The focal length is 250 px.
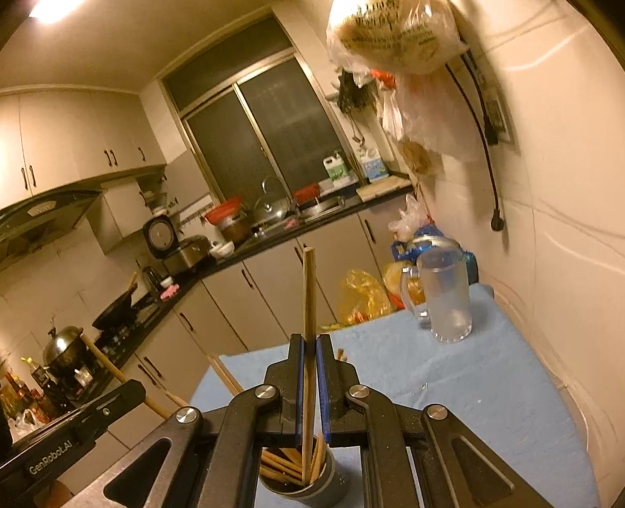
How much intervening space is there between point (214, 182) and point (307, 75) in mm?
1161

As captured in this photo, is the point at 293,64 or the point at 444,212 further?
the point at 293,64

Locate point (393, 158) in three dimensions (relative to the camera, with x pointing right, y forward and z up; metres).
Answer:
(0.472, 1.350, 0.558)

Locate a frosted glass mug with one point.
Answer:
(447, 296)

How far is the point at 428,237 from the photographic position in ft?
2.772

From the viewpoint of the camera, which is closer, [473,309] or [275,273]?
[473,309]

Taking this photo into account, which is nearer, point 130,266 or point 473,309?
point 473,309

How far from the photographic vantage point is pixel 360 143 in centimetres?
162.8

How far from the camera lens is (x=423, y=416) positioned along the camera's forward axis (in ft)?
0.203

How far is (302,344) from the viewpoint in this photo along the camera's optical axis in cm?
11.0

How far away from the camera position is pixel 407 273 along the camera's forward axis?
0.403 metres

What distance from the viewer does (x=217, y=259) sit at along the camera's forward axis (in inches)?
64.32

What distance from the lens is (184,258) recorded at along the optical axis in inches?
59.31

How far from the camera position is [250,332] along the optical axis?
1.723 metres

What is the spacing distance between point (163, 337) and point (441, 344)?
1257 mm

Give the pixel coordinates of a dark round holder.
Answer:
[302,481]

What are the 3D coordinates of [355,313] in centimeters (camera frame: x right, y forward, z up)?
(14.6, 82.9, -19.8)

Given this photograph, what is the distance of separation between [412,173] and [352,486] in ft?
4.203

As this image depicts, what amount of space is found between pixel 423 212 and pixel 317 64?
1.400 metres
